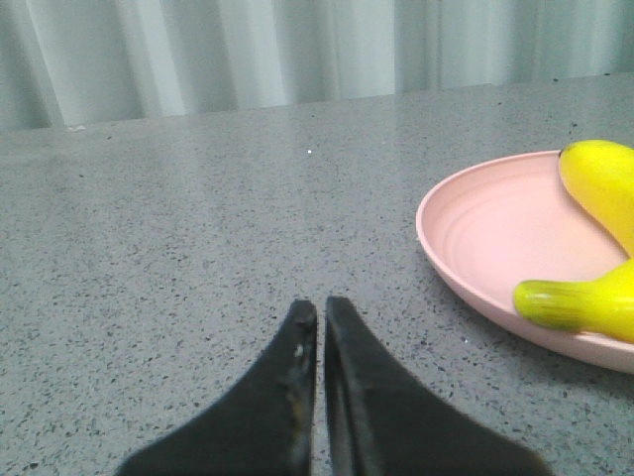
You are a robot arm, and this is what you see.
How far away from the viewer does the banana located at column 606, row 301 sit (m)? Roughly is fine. Seen from the camera, the banana located at column 606, row 301 lies at a depth of 0.17 m.
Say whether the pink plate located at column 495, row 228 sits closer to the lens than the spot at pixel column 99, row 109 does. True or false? true
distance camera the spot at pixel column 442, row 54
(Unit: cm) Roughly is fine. Measured from the camera, the spot at pixel column 442, row 54 is 65 cm away.
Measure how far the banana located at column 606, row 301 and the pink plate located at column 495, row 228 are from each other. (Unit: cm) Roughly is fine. The actual distance between the banana located at column 606, row 301 and the pink plate located at column 495, row 228 is close to 13 cm.
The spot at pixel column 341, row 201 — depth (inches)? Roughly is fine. The estimated depth of the spot at pixel column 341, row 201 from the camera is 14 in.
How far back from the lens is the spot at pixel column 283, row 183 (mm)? Measured from the camera, the spot at pixel column 283, row 183 is 408 mm away.
